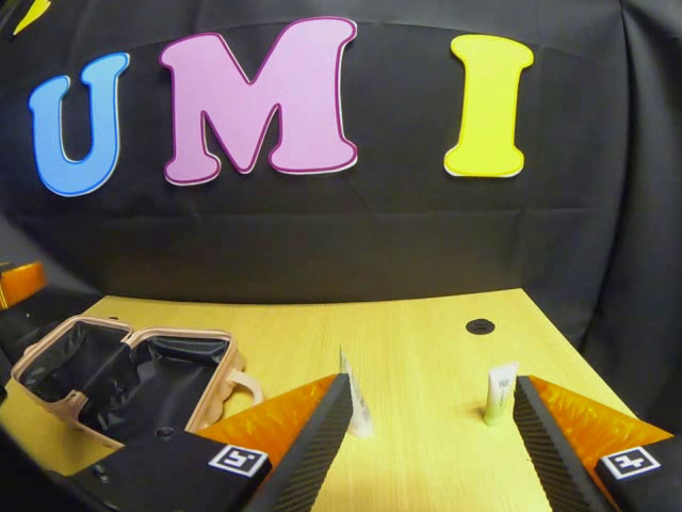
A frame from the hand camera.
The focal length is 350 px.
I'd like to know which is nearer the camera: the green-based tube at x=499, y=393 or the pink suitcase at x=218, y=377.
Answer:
green-based tube
